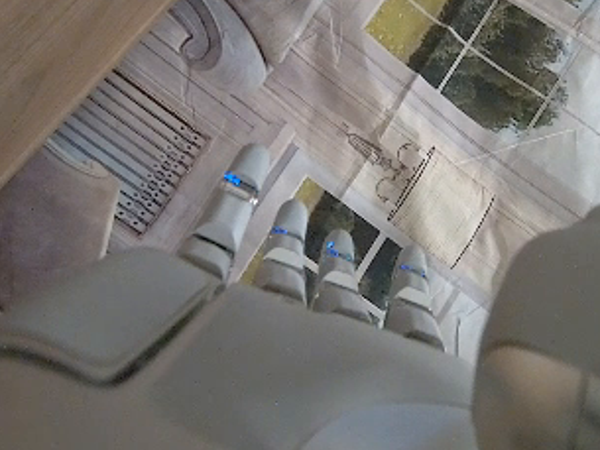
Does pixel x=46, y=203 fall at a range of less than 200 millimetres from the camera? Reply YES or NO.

NO

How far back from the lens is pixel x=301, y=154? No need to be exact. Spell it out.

five hundred seventy-nine millimetres

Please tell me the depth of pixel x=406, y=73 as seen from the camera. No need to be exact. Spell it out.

five hundred sixty-four millimetres

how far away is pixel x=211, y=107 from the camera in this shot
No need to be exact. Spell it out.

five hundred seventy-five millimetres

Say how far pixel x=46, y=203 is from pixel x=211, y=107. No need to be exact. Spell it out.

two hundred six millimetres

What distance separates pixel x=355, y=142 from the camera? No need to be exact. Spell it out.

five hundred seventy-six millimetres

